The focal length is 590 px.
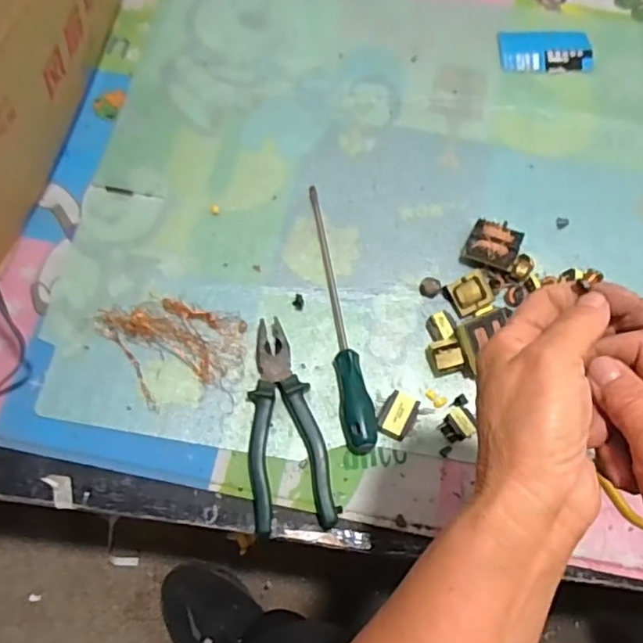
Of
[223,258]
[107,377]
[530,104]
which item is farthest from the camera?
[530,104]

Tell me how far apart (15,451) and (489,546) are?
46.2 cm

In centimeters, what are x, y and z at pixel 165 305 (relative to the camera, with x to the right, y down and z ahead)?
(-15.3, -1.4, 58.6)

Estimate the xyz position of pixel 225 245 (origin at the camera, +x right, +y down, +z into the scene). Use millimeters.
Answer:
(-99, -78, 624)

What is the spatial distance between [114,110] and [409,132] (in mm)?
331

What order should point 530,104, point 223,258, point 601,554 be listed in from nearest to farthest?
point 601,554 < point 223,258 < point 530,104

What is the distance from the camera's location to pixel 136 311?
575mm

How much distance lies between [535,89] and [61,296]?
0.57 m

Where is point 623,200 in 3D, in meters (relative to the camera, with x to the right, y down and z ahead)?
(0.326, -0.130, 0.645)

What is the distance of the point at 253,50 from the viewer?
727 millimetres

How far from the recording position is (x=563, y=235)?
62.5 centimetres

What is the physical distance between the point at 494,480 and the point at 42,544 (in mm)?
723

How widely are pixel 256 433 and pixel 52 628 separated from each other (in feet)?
1.47

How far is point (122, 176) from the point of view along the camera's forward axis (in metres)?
0.66

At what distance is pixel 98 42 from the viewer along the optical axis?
0.69m

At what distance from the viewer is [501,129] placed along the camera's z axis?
2.248 ft

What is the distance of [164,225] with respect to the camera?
0.64m

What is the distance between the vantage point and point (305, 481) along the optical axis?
1.740ft

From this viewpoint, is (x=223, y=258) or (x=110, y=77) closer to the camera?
(x=223, y=258)

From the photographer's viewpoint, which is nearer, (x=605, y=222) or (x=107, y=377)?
(x=107, y=377)

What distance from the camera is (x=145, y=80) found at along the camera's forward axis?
0.71 metres

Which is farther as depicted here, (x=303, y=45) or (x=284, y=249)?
(x=303, y=45)

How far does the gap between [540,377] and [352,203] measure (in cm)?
42.5
